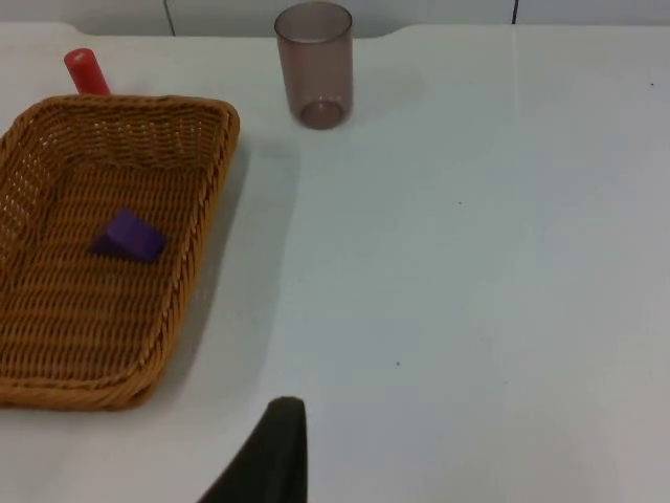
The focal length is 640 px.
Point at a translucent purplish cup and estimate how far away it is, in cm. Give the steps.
Pixel: (315, 63)
Endpoints: (281, 66), (351, 64)
Span in the image = √((351 − 281)² + (66 − 64)²) = 70 px
Physical span ≈ 6.3 cm
Depth = focal length × physical span / span in the image = 640 × 6.3 / 70 = 57.6 cm
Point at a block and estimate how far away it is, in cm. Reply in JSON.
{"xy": [127, 236], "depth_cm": 49.4}
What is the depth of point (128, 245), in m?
0.493
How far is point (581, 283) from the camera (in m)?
0.481
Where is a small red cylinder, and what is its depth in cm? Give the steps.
Pixel: (87, 71)
Endpoints: (72, 80), (99, 68)
Span in the image = √((99 − 72)² + (80 − 68)²) = 30 px
Physical span ≈ 2.8 cm
Depth = focal length × physical span / span in the image = 640 × 2.8 / 30 = 59.7 cm
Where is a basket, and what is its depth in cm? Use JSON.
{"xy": [200, 241], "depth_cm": 45.7}
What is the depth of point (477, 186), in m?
0.559
